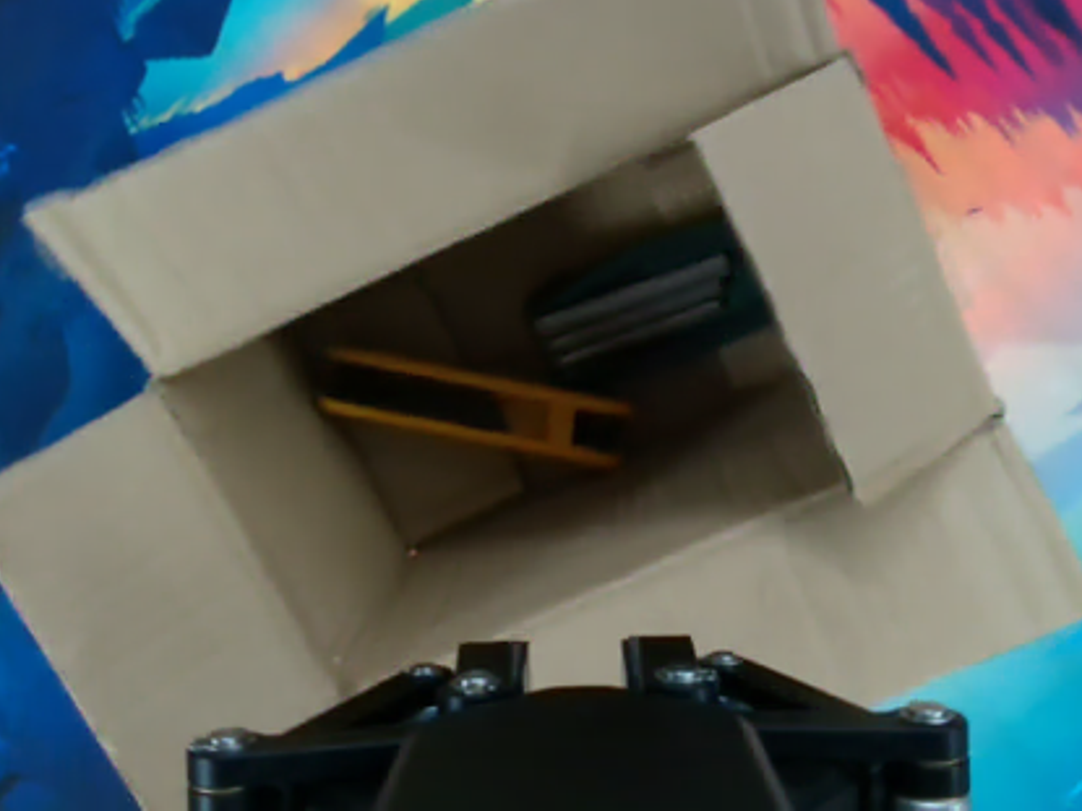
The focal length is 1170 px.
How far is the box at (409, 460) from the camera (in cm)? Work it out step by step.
Real size ≈ 25.1 cm
Edge pixels: (30, 624), (926, 239)
Size in pixels = √((926 − 30)² + (624 − 239)²) = 975 px
Distance from the camera = focal length × real size / size in pixels = 1170 × 25.1 / 975 = 30.1 cm
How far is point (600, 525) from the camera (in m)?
0.39
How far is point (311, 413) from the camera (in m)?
0.44
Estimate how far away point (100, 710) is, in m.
0.30
